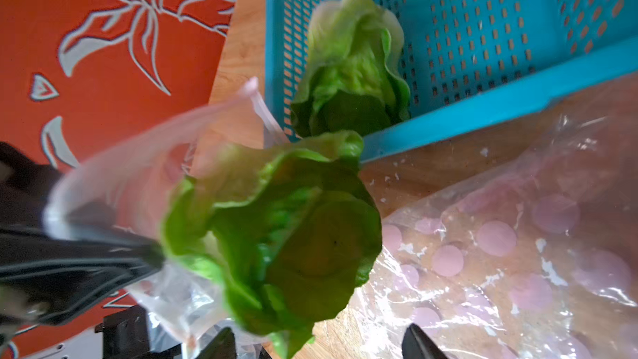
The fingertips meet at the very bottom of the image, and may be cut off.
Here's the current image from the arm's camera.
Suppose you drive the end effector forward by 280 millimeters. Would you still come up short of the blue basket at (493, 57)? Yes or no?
no
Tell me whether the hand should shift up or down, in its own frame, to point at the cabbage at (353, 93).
up
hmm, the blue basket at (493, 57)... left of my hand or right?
right
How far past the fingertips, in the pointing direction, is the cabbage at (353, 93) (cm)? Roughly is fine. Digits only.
13
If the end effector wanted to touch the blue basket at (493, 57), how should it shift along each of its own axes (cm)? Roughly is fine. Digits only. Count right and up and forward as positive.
15, 10, 18
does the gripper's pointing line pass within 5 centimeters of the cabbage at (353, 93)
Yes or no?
no
